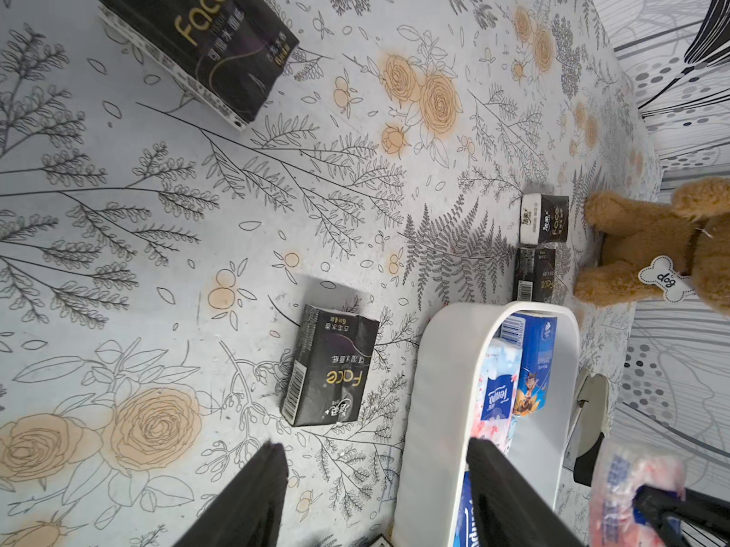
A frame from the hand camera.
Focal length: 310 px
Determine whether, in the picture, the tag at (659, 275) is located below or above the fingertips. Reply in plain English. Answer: In the picture, the tag at (659, 275) is above the fingertips.
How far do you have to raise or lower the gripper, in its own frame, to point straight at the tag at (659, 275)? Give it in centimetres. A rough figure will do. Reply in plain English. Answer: Go 8 cm down.
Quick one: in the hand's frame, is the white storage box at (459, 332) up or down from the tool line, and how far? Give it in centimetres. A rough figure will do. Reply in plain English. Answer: Go 4 cm down.
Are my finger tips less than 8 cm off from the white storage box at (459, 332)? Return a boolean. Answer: false
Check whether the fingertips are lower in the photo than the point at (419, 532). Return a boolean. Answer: False.
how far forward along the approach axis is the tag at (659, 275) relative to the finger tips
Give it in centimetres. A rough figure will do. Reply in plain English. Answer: Approximately 27 cm.
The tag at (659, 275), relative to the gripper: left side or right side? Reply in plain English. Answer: From what I can see, right.
